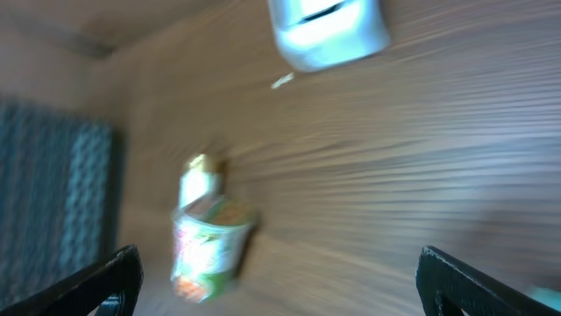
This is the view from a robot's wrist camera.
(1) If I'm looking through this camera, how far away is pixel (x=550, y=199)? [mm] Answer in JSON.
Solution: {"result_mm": 212}
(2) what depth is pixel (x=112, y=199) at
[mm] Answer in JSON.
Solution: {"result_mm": 614}
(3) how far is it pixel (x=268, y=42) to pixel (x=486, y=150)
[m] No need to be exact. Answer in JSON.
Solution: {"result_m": 0.30}
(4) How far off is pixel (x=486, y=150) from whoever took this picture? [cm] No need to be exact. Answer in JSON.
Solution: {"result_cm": 24}
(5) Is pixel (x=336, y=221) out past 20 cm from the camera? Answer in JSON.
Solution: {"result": true}
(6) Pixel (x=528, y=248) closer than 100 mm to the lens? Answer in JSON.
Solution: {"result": false}
